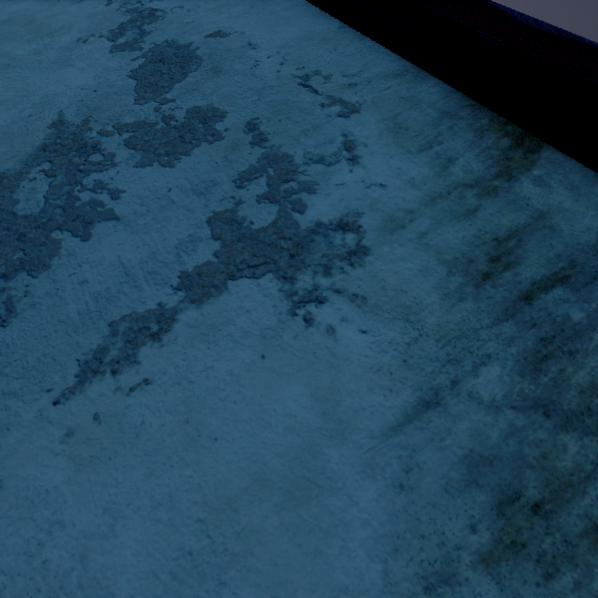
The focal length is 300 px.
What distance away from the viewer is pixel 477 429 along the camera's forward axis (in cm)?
45

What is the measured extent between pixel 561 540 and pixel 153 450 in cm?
58

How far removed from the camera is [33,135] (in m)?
0.88

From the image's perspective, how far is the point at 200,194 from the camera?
0.72 m

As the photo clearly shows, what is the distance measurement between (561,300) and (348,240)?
0.40m

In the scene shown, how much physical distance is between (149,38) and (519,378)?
155cm

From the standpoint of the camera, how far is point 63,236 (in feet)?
2.25

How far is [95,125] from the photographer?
877 mm

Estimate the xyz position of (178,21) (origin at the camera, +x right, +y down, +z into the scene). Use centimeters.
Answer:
(-46, -107, 115)

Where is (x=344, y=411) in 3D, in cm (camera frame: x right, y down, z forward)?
(7, 18, 48)

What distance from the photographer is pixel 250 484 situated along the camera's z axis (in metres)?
0.44

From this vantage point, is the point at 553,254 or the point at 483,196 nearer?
the point at 553,254

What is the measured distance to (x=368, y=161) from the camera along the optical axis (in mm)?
731

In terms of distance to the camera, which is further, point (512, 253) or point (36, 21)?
point (36, 21)

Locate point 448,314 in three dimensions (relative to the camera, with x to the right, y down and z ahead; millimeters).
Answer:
(268, 28, 538)

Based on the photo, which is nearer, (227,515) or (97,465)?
(227,515)

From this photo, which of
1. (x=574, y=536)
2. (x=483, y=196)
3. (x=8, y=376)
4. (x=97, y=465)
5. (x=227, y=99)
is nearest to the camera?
(x=574, y=536)

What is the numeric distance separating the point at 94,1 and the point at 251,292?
167 cm

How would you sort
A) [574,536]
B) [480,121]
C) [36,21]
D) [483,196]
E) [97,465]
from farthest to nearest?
1. [36,21]
2. [480,121]
3. [483,196]
4. [97,465]
5. [574,536]

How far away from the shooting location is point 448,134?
76 centimetres

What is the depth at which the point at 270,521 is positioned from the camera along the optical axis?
1.37 ft

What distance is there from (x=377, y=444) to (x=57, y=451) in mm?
507

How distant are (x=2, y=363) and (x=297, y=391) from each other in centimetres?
55
